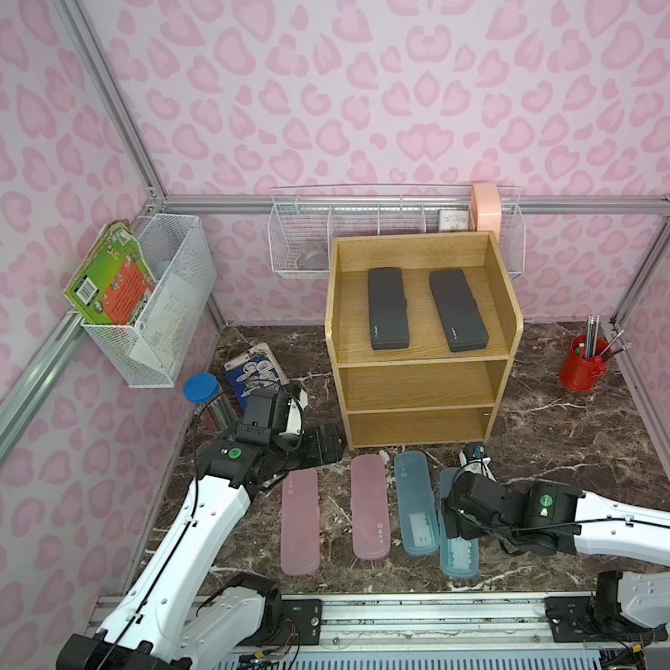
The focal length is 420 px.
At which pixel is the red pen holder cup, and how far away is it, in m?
(585, 360), 1.023 m
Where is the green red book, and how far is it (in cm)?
(112, 282), 73.4 cm
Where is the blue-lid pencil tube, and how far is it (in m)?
(214, 411), 0.875 m
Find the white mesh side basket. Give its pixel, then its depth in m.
(150, 351), 0.736 m
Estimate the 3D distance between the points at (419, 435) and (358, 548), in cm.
27.6
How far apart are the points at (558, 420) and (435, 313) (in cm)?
45.8
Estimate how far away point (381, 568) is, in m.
0.813
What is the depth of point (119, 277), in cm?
75.0
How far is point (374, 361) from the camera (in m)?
0.727
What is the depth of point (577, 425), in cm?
101.2
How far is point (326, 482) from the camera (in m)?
0.928
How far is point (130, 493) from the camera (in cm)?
88.6
